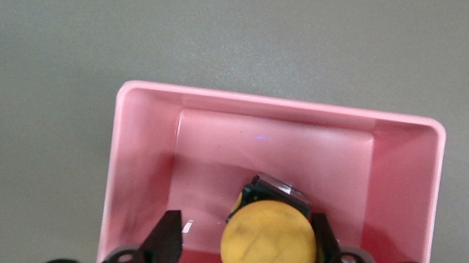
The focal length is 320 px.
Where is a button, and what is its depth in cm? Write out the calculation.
Pixel: (267, 246)
Edges: (220, 250), (316, 250)
Size in the image = 316 - 220 = 96 px
Physical size ~ 3.8 cm
Depth = focal length * physical size / size in the image = 320 * 3.8 / 96 = 12.7 cm
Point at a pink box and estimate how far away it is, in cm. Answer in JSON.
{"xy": [276, 105], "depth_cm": 14.9}
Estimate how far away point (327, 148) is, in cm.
20.8
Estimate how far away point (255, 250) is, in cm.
12.7
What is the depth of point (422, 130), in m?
0.15
